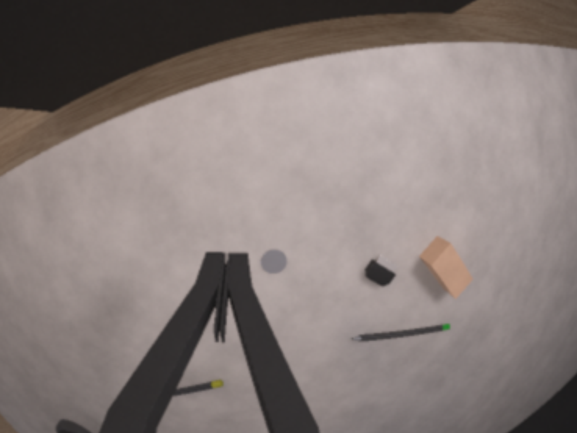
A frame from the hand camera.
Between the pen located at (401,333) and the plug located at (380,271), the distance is 100 millimeters.
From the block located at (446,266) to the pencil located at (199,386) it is 315 millimeters.
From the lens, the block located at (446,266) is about 272 millimeters away.
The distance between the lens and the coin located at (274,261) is 270 millimeters.
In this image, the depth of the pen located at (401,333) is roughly 309 millimeters.
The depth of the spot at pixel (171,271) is 262 millimeters.
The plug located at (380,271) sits 280 millimeters from the camera.
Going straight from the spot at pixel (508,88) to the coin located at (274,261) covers 357 millimeters.
